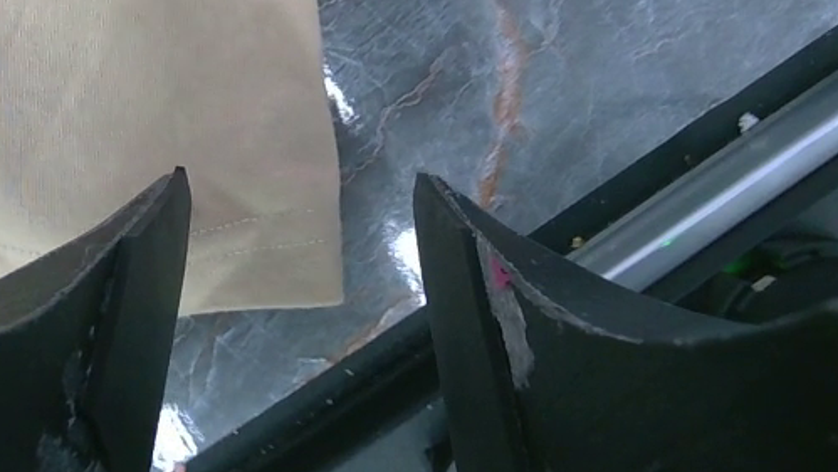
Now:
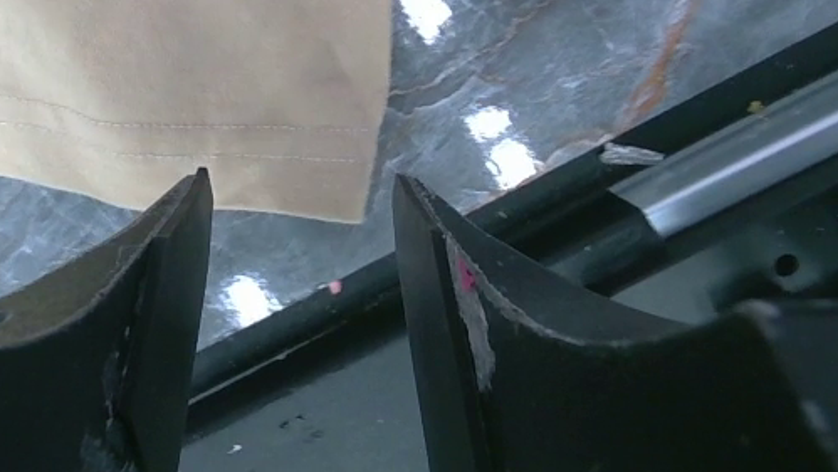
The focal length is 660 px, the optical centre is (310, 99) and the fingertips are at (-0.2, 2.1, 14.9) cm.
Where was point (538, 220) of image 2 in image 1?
[383, 377]
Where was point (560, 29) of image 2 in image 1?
[379, 190]
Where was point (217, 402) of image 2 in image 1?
out of view
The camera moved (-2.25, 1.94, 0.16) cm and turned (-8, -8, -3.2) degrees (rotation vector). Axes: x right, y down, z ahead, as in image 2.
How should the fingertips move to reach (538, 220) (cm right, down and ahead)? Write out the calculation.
Same point in image 1: (383, 377)
Lens distortion: small
With the camera's turn undone = (383, 377) rotated by (8, 8, 3.2) degrees = (460, 285)
Disparity in x = 460 − 538 = -78 px
Pixels from centre = 460 − 310 = 150 px
Depth = (focal length × move right − pixels from centre × move ahead) ÷ disparity = (660 × (-2.25) − 150 × 0.16) ÷ (-78) = (-1485 − 24) ÷ (-78) = -1509 ÷ (-78) = 19.3 cm
Right of the camera = (x − centre x) × depth ÷ focal length = (538 − 310) × 19.3 ÷ 660 = 6.7 cm
Down from the camera = (y − centre y) × depth ÷ focal length = (220 − 99) × 19.3 ÷ 660 = 3.5 cm
From the fingertips = (right, down, depth) − fingertips = (6.7, 3.5, 19.3) − (-0.2, 2.1, 14.9) = (6.9, 1.4, 4.4) cm
Between the fingers? no
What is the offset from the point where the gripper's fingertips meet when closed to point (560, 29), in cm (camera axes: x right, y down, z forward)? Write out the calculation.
Same point in image 1: (379, 190)
Lens distortion: small
With the camera's turn undone = (379, 190) rotated by (8, 8, 3.2) degrees = (470, 105)
Disparity in x = 470 − 560 = -90 px
Pixels from centre = 470 − 310 = 160 px
Depth = (focal length × move right − pixels from centre × move ahead) ÷ disparity = (660 × (-2.25) − 160 × 0.16) ÷ (-90) = (-1485 − 25.6) ÷ (-90) = -1510.6 ÷ (-90) = 16.8 cm
Right of the camera = (x − centre x) × depth ÷ focal length = (560 − 310) × 16.8 ÷ 660 = 6.4 cm
Down from the camera = (y − centre y) × depth ÷ focal length = (29 − 99) × 16.8 ÷ 660 = -1.8 cm
From the fingertips = (right, down, depth) − fingertips = (6.4, -1.8, 16.8) − (-0.2, 2.1, 14.9) = (6.6, -3.9, 1.9) cm
Between the fingers? no
